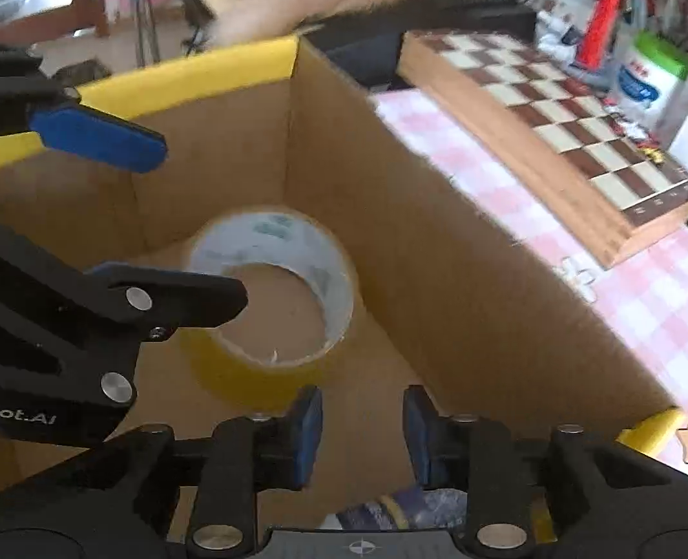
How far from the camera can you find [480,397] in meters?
0.196

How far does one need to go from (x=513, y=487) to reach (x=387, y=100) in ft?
1.303

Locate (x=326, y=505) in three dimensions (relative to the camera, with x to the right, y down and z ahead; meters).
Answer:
(-0.008, 0.101, 0.199)

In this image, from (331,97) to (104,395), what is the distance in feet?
0.584

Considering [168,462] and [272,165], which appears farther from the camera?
[272,165]

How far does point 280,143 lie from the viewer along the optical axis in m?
0.270

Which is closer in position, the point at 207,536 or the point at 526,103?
the point at 207,536

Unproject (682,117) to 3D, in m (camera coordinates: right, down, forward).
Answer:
(0.348, -0.168, 0.388)

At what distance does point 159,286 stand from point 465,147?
12.70 inches

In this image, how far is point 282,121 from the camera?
0.847 ft

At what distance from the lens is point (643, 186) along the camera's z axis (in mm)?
308

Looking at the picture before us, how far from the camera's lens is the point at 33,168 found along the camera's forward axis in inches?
7.36

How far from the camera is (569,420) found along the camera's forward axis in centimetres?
14.9

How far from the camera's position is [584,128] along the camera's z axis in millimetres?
346

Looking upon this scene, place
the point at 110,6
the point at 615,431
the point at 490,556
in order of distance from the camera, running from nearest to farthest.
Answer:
the point at 490,556, the point at 615,431, the point at 110,6

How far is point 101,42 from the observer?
1978 mm

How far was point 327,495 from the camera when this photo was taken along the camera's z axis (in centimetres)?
20.2

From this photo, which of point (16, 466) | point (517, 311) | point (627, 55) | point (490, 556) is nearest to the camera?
point (490, 556)

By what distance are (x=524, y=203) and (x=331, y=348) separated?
0.216m

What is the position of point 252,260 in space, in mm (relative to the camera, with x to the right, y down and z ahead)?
(-50, -11, 264)

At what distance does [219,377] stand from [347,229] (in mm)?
98

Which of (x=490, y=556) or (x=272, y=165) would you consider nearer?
(x=490, y=556)

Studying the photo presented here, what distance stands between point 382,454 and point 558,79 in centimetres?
38.2
